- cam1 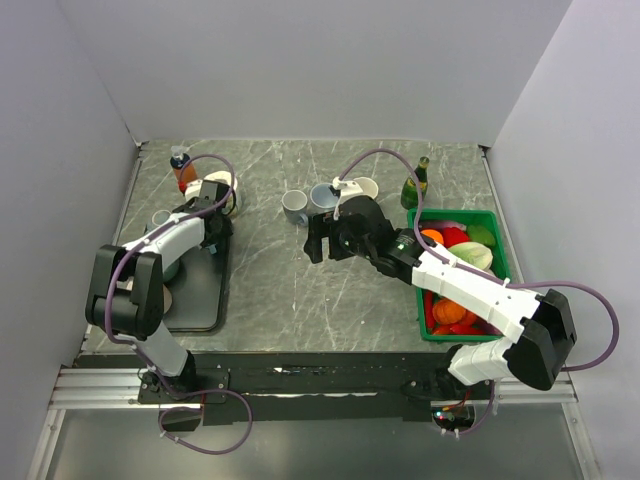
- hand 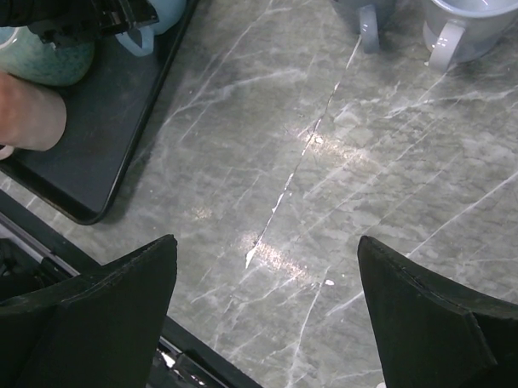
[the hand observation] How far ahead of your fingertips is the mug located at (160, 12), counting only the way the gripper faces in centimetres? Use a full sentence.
Looking down the gripper's axis, the fingertips are behind the mug located at (160, 12) by 32.2 centimetres.
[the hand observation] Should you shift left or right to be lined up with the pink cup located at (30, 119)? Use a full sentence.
Relative to the end effector, the pink cup located at (30, 119) falls on the left.
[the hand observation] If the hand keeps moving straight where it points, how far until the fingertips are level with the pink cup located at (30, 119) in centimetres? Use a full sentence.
The approach depth from the fingertips to the pink cup located at (30, 119) is about 25.3 centimetres.
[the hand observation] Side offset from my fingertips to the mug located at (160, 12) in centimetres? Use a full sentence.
The side offset from the fingertips to the mug located at (160, 12) works out to 13.1 centimetres left.
